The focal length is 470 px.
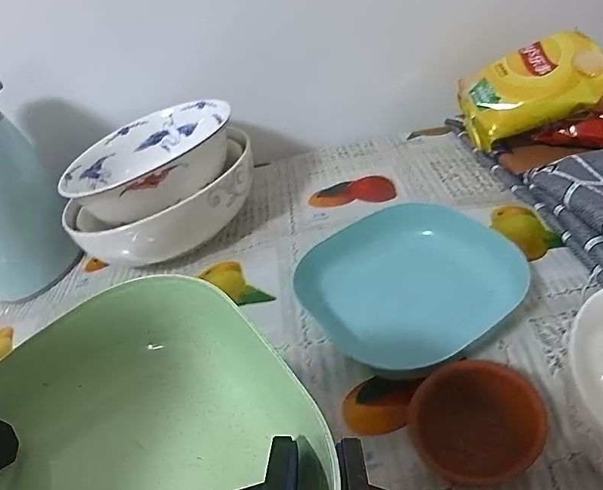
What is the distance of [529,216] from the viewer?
356 millimetres

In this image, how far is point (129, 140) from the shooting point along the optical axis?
1.612 feet

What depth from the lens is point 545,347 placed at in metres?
0.26

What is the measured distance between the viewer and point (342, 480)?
0.302 feet

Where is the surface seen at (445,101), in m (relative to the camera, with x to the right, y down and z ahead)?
(0.173, -0.182, 0.541)

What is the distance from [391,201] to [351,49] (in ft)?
0.66

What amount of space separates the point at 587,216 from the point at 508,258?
7.2 cm

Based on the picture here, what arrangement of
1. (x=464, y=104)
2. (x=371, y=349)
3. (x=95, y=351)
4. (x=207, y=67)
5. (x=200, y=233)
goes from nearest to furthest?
(x=95, y=351), (x=371, y=349), (x=200, y=233), (x=464, y=104), (x=207, y=67)

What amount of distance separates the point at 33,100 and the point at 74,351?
44.3cm

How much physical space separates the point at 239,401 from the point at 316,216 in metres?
0.29

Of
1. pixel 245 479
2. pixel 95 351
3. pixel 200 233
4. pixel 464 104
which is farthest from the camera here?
pixel 464 104

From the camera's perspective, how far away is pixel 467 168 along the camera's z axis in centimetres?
44.8

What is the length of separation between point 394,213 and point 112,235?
0.741ft

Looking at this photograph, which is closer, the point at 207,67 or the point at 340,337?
the point at 340,337

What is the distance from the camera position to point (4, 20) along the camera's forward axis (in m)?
0.42

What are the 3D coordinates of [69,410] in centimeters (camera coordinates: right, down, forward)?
(-9.4, 6.2, 16.2)

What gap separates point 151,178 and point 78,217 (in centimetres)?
12.2

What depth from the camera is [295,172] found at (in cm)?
51.3

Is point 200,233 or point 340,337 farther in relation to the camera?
point 200,233

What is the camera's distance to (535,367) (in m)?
0.25

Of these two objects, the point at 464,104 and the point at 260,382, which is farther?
the point at 464,104

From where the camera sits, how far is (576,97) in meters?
0.38

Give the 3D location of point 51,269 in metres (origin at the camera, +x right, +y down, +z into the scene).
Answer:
(-0.270, 0.016, 0.455)
